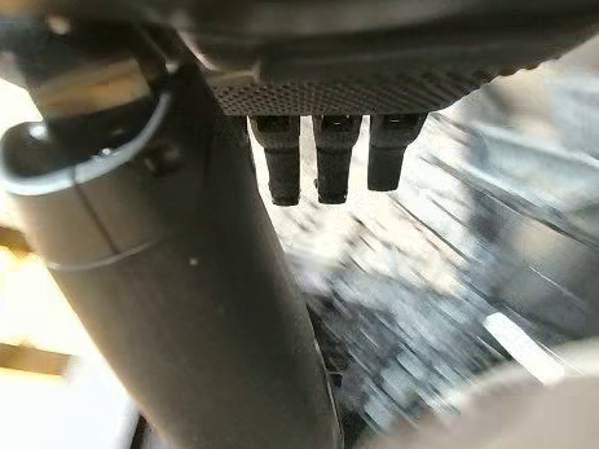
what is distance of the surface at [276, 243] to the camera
6.7 cm

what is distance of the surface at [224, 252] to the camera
5.4 cm

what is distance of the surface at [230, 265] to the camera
5.5 cm

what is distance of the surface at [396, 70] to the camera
6.3 cm

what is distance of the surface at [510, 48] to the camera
5.8 cm

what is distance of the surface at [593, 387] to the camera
15.2 cm

